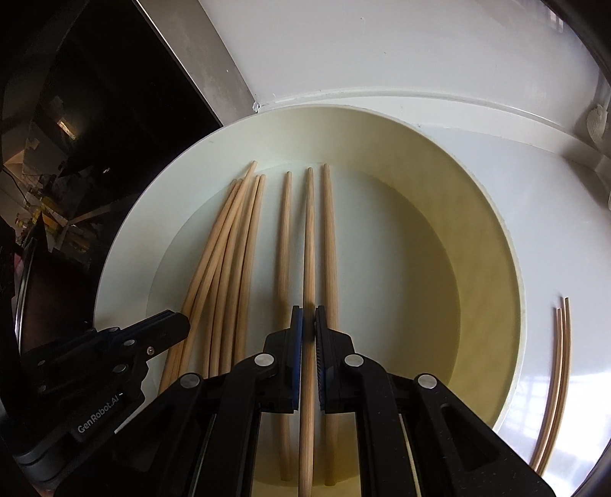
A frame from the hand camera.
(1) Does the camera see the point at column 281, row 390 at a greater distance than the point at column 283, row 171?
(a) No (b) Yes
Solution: (a)
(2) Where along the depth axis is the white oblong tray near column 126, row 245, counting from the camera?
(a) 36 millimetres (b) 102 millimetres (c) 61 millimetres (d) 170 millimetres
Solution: (d)
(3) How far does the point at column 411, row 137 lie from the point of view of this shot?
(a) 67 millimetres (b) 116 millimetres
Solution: (b)
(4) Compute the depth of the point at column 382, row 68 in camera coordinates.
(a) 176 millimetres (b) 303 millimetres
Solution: (a)
